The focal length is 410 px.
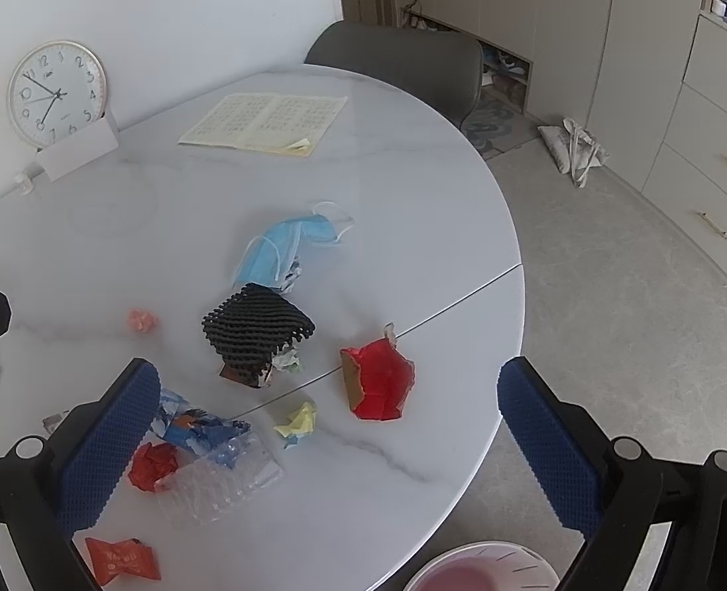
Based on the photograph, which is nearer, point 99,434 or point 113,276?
point 99,434

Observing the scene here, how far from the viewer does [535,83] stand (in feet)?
5.865

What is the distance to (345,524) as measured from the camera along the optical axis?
1.164ft

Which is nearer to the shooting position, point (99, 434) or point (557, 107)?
point (99, 434)

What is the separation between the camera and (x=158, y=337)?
48.2 cm

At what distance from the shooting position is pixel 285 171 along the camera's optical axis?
0.653m

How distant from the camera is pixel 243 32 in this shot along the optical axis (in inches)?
32.04

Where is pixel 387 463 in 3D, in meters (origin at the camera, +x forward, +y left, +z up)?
(0.389, -0.026, -0.170)

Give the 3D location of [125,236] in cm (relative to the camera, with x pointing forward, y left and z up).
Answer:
(59.2, 39.4, 9.0)

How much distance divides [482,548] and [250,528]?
38.4 cm

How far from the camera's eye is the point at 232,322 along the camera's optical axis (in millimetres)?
457

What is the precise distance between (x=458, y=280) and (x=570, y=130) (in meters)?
1.651

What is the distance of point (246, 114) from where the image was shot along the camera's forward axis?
2.537 ft

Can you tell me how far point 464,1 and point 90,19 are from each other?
203.6cm

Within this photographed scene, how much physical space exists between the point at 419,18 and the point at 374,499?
2804 millimetres

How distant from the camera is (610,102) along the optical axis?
1444 mm

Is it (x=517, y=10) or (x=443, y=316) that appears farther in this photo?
(x=517, y=10)

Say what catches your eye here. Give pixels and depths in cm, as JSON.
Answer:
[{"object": "torn red box", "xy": [379, 381], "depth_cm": 40.0}, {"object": "yellow wad", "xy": [297, 421], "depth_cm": 38.8}]
